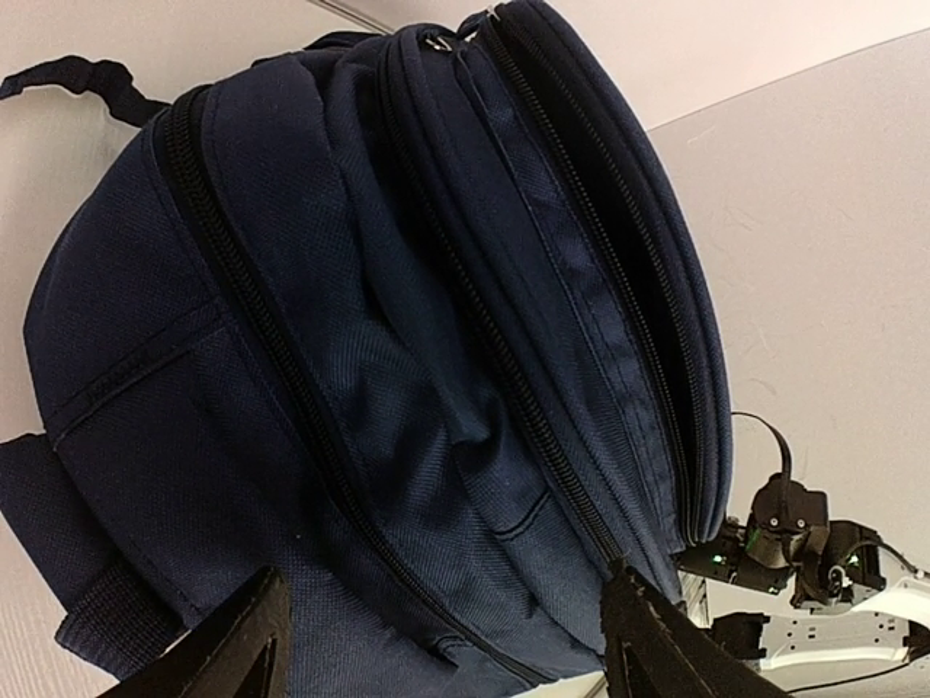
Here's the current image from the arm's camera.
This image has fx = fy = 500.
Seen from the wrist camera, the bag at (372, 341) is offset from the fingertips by 1.7 cm to the left.
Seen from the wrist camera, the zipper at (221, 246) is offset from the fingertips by 4.7 cm to the left.
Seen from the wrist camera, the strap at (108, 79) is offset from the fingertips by 20.4 cm to the left.
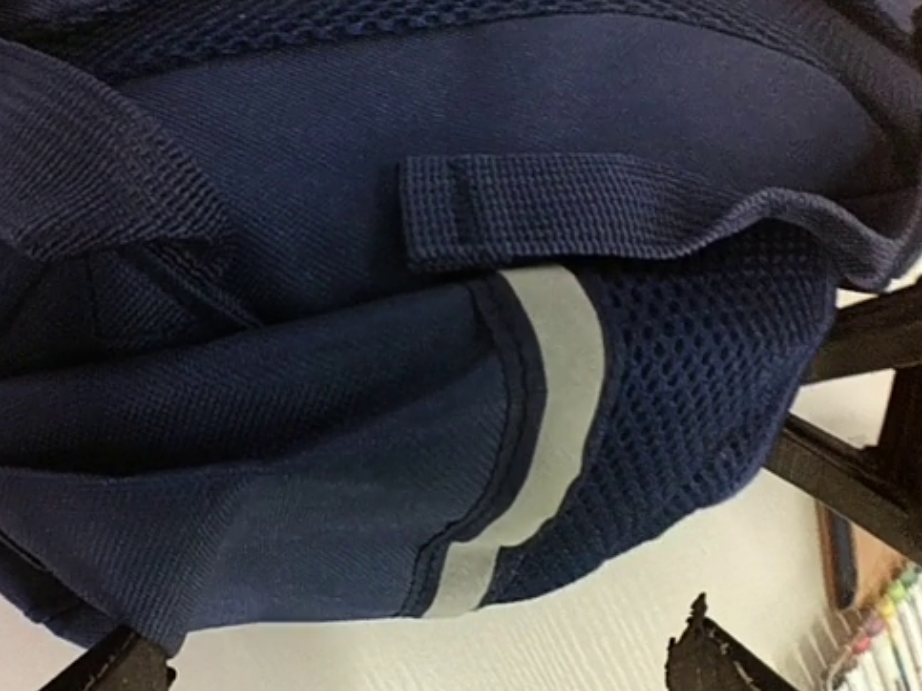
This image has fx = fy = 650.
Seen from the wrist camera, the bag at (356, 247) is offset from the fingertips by 1.1 cm to the left.
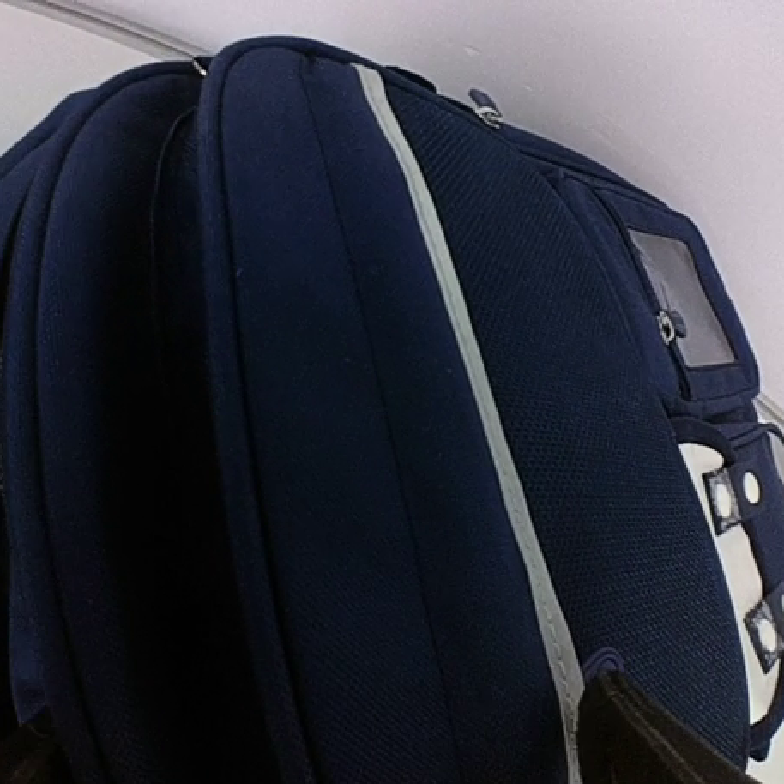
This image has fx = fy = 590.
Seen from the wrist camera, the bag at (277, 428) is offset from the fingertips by 1.5 cm to the left.
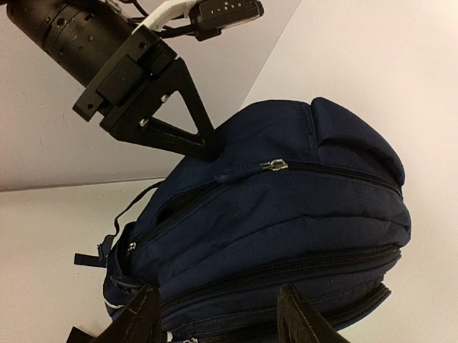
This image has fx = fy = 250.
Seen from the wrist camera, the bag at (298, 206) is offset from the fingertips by 4.9 cm to the right.
